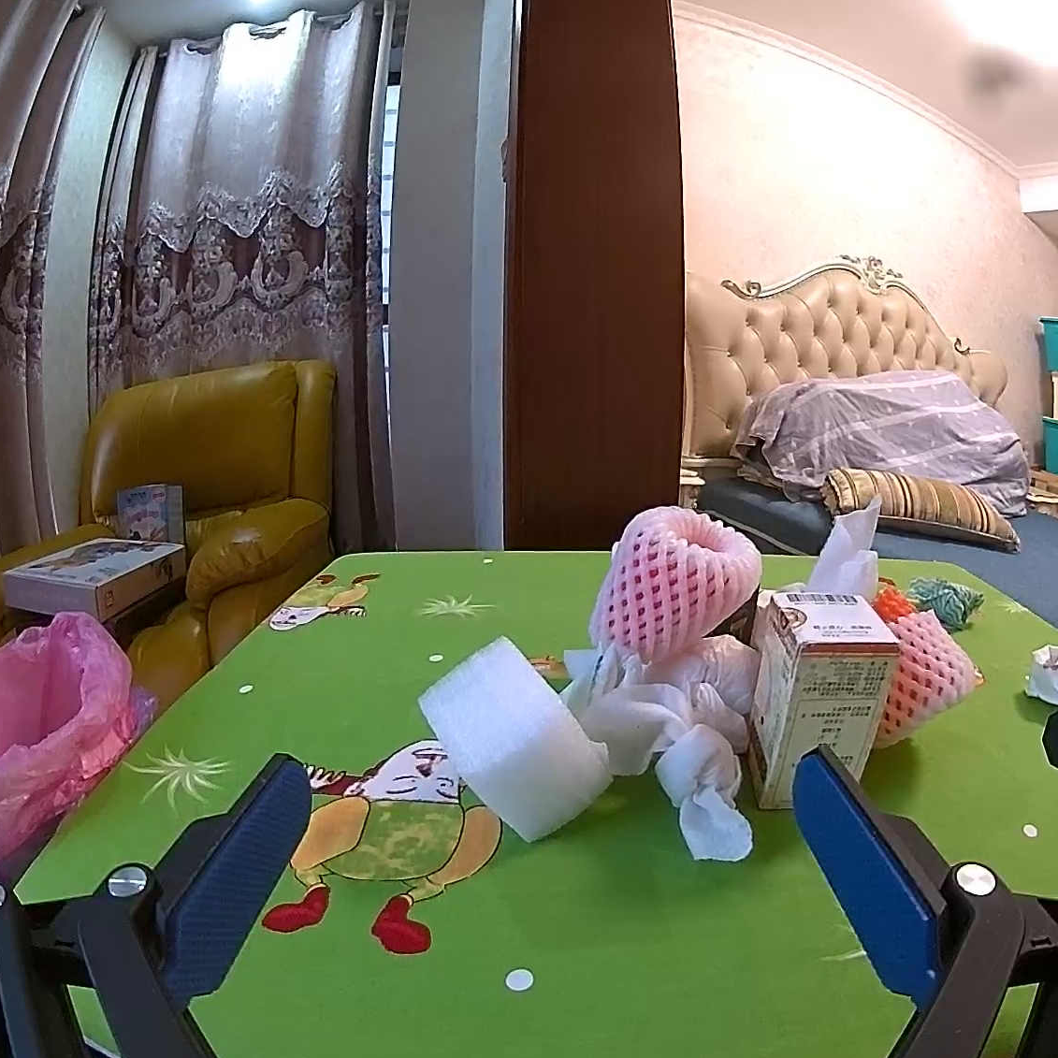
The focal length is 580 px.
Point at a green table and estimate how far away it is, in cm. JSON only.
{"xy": [596, 988], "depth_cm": 17.7}
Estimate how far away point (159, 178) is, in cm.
125.7
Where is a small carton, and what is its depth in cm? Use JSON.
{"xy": [820, 693], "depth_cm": 23.1}
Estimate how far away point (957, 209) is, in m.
2.045
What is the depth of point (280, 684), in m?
0.387
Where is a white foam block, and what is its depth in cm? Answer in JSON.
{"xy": [516, 749], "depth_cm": 22.5}
